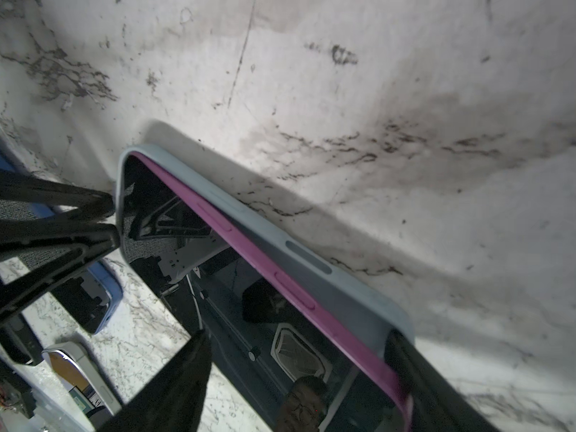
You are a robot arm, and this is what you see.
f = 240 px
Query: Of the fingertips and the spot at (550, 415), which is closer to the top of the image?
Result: The fingertips.
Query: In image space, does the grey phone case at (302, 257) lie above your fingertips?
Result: Yes.
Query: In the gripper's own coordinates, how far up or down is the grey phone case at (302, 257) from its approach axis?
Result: Up by 2.8 cm.
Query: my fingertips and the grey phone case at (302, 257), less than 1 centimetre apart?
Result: No.
